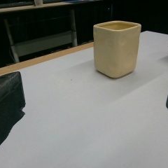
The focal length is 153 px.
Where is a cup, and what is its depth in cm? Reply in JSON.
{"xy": [116, 47], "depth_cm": 30.5}
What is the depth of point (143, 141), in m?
0.21
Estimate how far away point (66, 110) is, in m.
0.27
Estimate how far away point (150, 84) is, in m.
0.33
